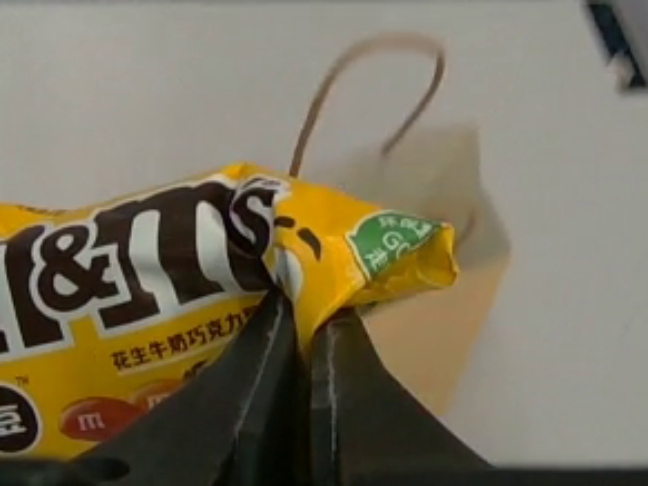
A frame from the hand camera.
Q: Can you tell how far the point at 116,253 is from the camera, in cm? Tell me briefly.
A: Somewhere near 14.6 cm.
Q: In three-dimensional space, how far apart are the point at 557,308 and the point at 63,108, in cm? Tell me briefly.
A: Best guess: 39.6 cm.
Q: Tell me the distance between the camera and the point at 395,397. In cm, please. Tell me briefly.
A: Somewhere near 9.7 cm.
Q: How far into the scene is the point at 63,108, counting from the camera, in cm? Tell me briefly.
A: Around 65.0 cm.
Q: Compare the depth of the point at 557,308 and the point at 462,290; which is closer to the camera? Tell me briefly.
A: That would be the point at 462,290.
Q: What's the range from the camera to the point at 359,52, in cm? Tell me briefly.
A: Roughly 72.9 cm.
